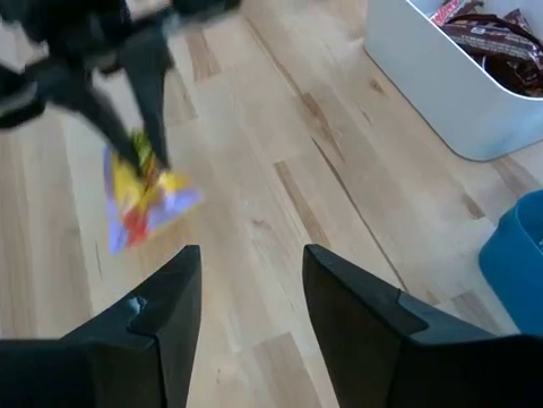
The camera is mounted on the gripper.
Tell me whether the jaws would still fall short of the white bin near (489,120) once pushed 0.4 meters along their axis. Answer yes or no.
no

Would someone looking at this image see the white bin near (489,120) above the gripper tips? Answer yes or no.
yes

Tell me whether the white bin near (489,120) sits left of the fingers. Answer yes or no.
no

